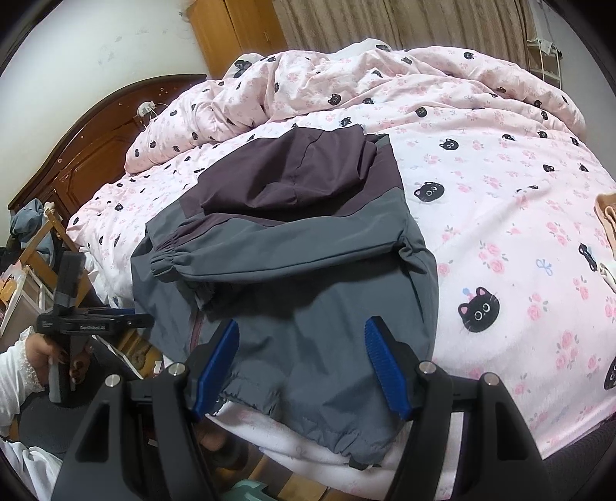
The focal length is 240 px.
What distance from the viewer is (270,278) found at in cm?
14.8

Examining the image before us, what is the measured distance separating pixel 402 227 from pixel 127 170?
113.2 centimetres

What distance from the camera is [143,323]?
0.245m

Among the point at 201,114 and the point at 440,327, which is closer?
the point at 440,327

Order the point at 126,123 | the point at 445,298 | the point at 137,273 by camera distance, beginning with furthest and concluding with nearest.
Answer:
1. the point at 126,123
2. the point at 137,273
3. the point at 445,298

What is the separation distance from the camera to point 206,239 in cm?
17.5

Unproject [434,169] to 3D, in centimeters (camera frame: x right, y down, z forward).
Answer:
(16.6, -11.2, 24.8)

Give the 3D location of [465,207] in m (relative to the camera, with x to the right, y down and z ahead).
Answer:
(0.154, -0.048, 0.180)

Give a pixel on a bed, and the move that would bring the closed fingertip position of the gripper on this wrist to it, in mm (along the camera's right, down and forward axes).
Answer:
[500,215], offset (182, -77, 29)

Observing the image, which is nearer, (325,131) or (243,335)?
(243,335)

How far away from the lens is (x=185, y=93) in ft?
2.326

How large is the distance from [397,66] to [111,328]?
771 millimetres

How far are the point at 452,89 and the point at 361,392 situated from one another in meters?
0.554

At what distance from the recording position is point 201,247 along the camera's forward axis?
0.169m

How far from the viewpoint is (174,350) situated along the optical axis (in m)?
0.224

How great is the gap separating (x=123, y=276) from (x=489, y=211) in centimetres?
52.6

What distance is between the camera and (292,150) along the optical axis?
10.75 inches

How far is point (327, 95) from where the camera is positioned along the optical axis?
0.472 metres
